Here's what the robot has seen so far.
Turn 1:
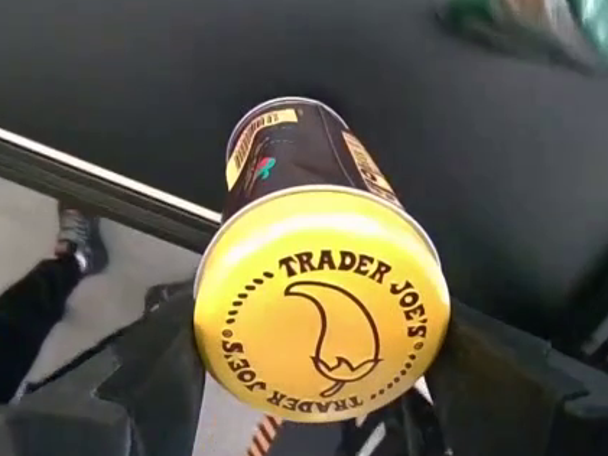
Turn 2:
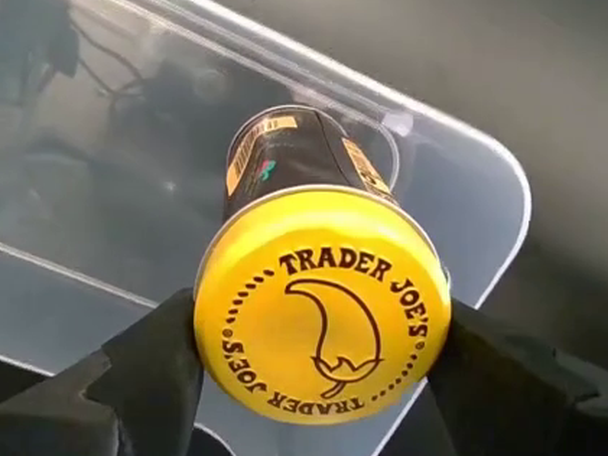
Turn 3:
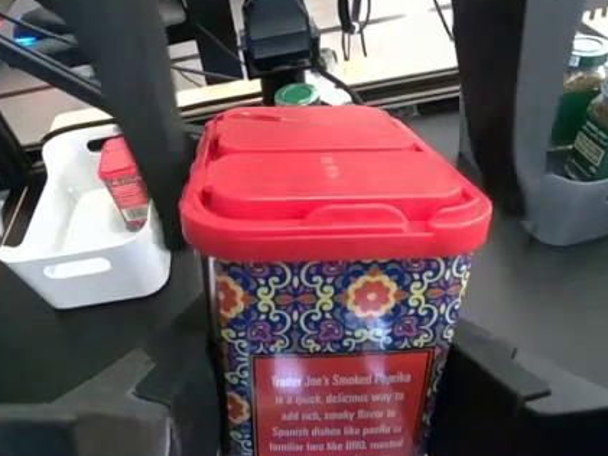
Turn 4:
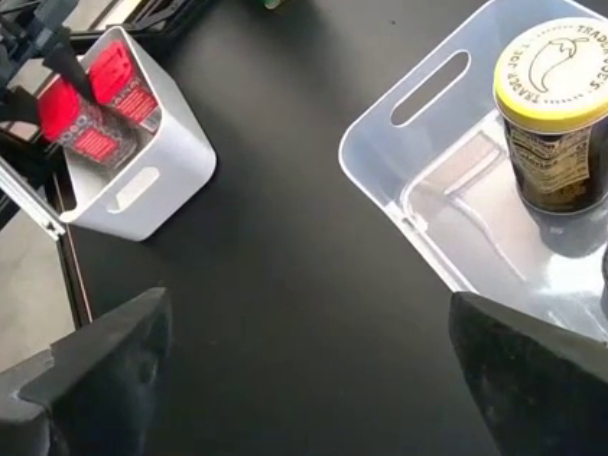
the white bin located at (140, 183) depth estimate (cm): 39.1
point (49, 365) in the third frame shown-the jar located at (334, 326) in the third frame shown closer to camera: jar located at (334, 326) in the third frame shown
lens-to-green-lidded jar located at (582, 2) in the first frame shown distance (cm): 9.6
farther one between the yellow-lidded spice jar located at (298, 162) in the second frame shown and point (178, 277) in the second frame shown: point (178, 277) in the second frame shown
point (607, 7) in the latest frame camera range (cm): 31.4
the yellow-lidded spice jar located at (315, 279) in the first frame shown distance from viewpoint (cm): 8.2
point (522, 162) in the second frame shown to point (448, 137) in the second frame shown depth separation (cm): 8.7
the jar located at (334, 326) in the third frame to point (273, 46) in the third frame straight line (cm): 48.4
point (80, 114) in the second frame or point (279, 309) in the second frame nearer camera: point (279, 309) in the second frame
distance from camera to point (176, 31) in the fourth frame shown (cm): 54.4
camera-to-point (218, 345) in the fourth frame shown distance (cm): 37.0
